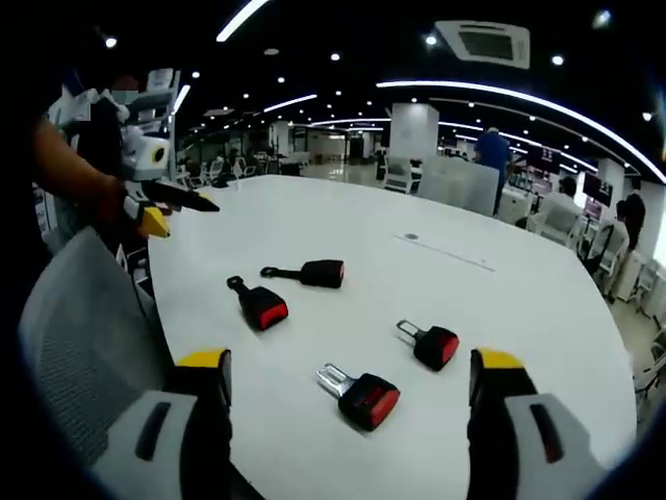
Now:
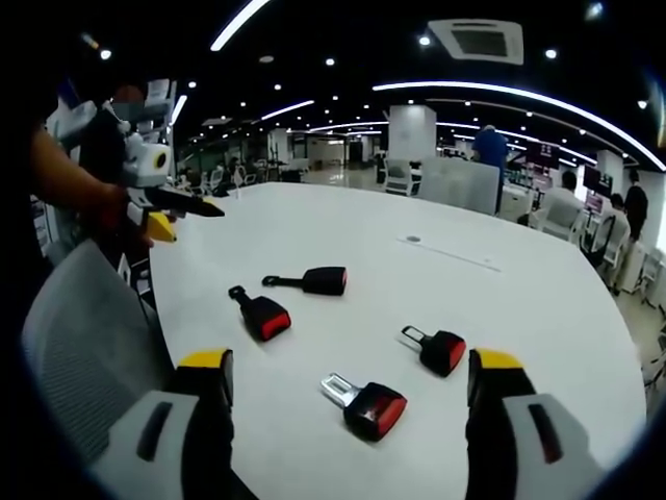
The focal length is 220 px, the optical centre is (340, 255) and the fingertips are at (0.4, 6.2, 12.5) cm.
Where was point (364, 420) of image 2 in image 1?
[358, 411]
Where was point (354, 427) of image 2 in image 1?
[348, 417]
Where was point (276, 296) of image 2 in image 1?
[274, 287]
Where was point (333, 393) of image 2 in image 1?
[328, 383]
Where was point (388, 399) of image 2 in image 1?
[382, 390]
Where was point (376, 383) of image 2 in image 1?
[370, 374]
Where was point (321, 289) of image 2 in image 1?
[318, 281]
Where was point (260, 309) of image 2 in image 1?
[258, 299]
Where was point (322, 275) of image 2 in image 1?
[320, 268]
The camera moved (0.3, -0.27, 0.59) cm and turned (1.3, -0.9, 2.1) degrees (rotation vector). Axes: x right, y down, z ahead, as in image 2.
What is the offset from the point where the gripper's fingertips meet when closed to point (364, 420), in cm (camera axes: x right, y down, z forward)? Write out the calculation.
Match in image 1: (358, 411)
Lens distortion: too large to triangulate
Estimated depth ≈ 15.2 cm
Right of the camera ≈ 2.1 cm
Down from the camera ≈ 14.4 cm
From the fingertips = (right, down, depth) − fingertips = (2.1, 14.4, 15.2) − (0.4, 6.2, 12.5) = (1.7, 8.2, 2.7) cm
Between the fingers? no
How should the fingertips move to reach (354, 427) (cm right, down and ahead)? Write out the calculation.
Match in image 1: (348, 417)
Lens distortion: too large to triangulate
Estimated depth ≈ 16.1 cm
Right of the camera ≈ 1.3 cm
Down from the camera ≈ 16.2 cm
From the fingertips = (right, down, depth) − fingertips = (1.3, 16.2, 16.1) − (0.4, 6.2, 12.5) = (0.9, 10.0, 3.6) cm
Between the fingers? no
